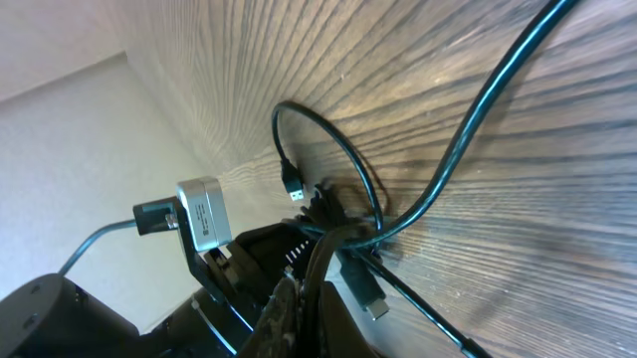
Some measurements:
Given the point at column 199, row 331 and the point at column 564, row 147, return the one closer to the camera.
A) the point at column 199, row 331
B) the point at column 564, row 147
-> B
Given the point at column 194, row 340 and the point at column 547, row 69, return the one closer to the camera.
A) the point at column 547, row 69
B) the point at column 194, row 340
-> A
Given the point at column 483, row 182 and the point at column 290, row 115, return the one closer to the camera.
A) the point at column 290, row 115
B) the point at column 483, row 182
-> B
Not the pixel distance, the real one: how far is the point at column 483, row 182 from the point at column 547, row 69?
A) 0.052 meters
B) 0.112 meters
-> A
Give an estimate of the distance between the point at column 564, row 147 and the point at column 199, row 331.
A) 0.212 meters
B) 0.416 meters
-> A
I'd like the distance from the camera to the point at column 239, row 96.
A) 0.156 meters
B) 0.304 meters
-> B
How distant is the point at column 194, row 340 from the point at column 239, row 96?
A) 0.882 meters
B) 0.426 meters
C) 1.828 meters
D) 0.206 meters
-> D
